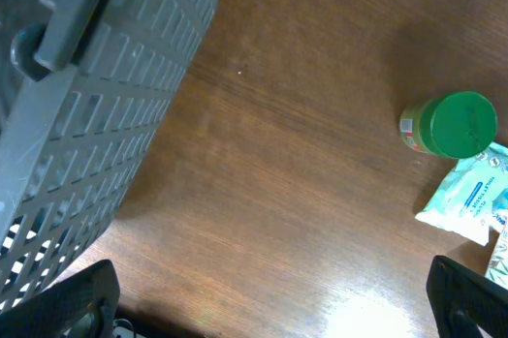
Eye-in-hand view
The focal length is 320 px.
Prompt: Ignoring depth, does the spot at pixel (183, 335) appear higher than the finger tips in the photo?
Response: no

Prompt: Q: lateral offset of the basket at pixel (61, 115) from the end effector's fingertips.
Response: left 10.3 cm

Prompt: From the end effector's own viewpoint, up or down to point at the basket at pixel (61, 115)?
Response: up

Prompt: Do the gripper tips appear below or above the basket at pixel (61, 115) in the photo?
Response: below

